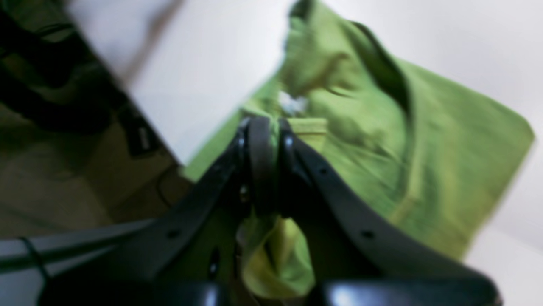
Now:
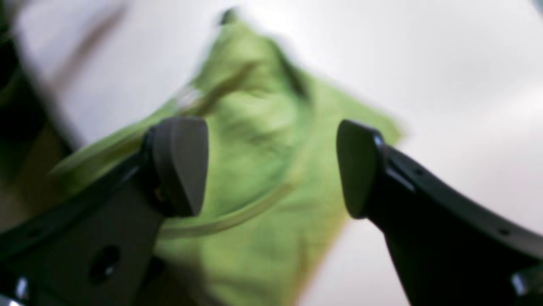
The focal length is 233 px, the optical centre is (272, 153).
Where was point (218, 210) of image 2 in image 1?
hidden
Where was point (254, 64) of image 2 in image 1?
[339, 58]
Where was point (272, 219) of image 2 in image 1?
hidden
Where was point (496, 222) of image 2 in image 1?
on the gripper
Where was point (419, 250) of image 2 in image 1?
on the gripper
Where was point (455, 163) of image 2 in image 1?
out of view
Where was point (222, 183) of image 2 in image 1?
hidden
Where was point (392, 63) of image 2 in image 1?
[501, 50]
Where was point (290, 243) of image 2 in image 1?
hidden
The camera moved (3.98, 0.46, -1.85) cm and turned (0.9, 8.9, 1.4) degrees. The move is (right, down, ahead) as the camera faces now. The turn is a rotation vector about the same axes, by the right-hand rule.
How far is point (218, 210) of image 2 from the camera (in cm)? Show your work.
Match in image 1: hidden, so can't triangulate
Depth by eye ≈ 18.3 cm
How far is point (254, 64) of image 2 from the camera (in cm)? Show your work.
Match in image 1: (339, 58)
Lens distortion: small
Without the rotation = (339, 58) rotated by (-0.9, -8.9, -1.4) degrees = (299, 64)
Shift in x = 299 - 254 = 45 px
Pixels from centre = 299 - 272 = 27 px
Depth = (focal length * move right - pixels from centre * move ahead) / shift = (233 * 3.98 - 27 * (-1.85)) / 45 = (927.34 - (-49.95)) / 45 = 977.29 / 45 = 21.7 cm
